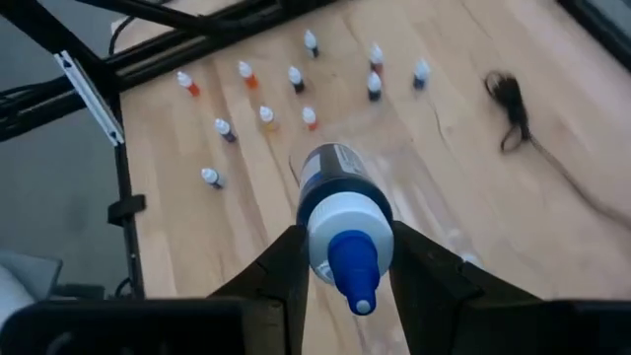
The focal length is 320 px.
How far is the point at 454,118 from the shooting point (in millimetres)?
433

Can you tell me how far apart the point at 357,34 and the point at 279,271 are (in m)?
0.513

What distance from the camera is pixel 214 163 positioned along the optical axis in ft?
1.522

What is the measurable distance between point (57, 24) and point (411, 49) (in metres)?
0.495

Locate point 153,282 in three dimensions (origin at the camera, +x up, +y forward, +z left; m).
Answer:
(-0.134, 0.414, 0.214)

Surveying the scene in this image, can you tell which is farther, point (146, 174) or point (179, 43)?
point (179, 43)

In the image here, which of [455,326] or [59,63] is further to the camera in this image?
[59,63]

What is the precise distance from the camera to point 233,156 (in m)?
0.463

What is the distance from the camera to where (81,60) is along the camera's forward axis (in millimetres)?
466

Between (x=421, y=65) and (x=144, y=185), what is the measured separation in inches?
17.15

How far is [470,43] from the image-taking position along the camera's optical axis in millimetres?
471

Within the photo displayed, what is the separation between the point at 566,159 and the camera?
39.1 cm

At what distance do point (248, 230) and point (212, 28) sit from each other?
328 millimetres

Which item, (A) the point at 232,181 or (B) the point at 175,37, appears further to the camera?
(B) the point at 175,37

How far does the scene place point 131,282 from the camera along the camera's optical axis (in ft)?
1.364

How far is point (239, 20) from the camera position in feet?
1.726

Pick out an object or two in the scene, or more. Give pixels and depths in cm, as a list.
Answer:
- food coloring bottle [343, 219]: 9.2 cm

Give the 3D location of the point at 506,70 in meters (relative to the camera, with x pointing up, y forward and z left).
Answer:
(0.155, 0.446, -0.268)
